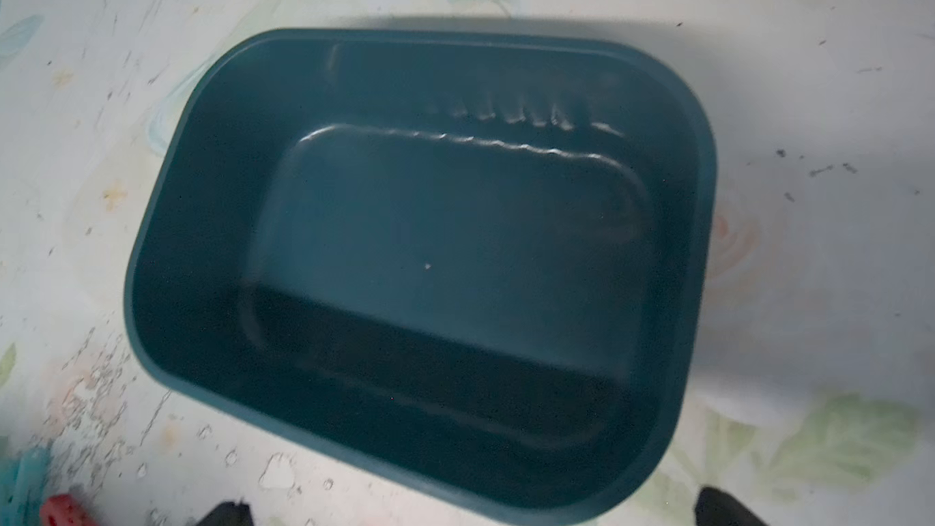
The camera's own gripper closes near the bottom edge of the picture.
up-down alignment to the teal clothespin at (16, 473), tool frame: Down 162 mm
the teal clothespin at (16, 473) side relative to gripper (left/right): Left
